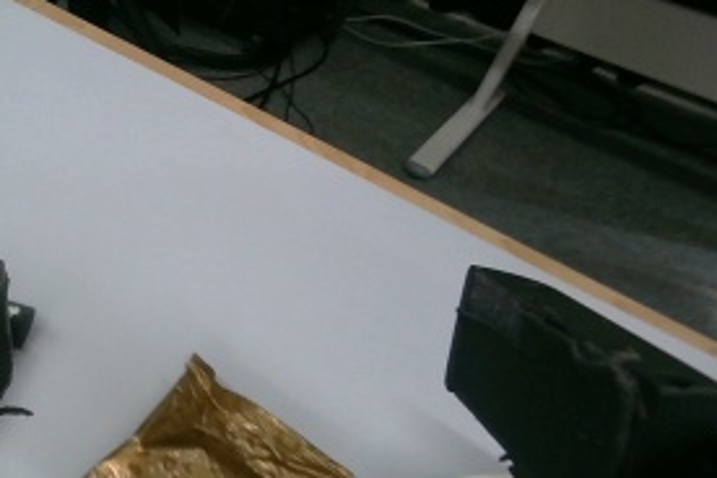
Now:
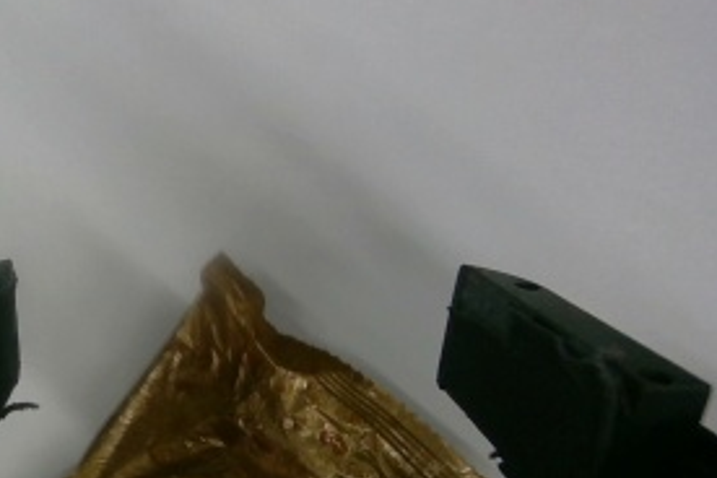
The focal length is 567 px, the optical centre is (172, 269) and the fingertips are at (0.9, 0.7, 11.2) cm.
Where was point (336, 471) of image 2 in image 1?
[251, 451]
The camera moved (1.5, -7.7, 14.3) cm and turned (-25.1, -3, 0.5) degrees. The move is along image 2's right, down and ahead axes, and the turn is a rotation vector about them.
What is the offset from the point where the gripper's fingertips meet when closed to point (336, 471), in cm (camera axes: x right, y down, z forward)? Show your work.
Same point in image 1: (251, 451)
Lens distortion: small
With the camera's turn undone = (251, 451) rotated by (25.1, 3, -0.5) degrees = (279, 196)
Shift in y = 196 - 471 = -275 px
Pixels from centre = 196 - 269 = -73 px
Depth = (focal length * move down - pixels from centre * move ahead) / shift = (567 * (-7.7) - (-73) * 14.3) / (-275) = (-4365.9 - (-1043.9)) / (-275) = -3322 / (-275) = 12.1 cm
Right of the camera = (x - centre x) * depth / focal length = (336 - 172) * 12.1 / 567 = 3.5 cm
Down from the camera = (y - centre y) * depth / focal length = (471 - 269) * 12.1 / 567 = 4.3 cm
From the fingertips = (right, down, depth) - fingertips = (3.5, 4.3, 12.1) - (0.9, 0.7, 11.2) = (2.6, 3.6, 0.9) cm
If I closed now, would that point be between the fingertips? no
